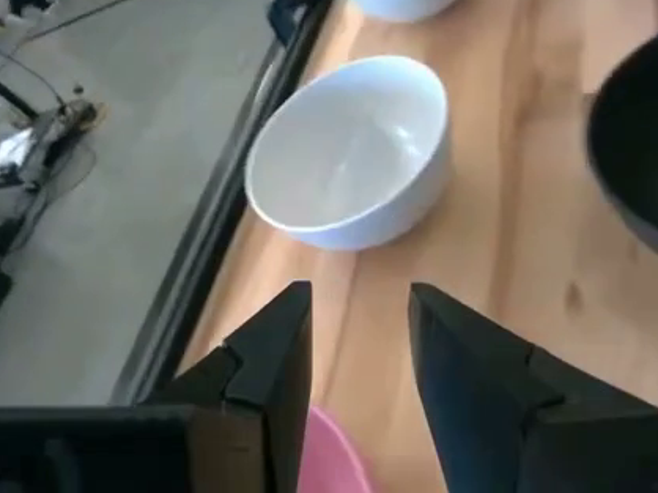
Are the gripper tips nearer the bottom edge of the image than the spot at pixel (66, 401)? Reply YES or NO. NO.
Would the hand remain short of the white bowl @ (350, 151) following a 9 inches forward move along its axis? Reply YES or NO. YES.
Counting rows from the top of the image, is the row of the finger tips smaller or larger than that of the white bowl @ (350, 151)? Larger.
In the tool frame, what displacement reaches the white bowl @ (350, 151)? Right: 0.7 inches; down: 1.6 inches; forward: 12.9 inches.
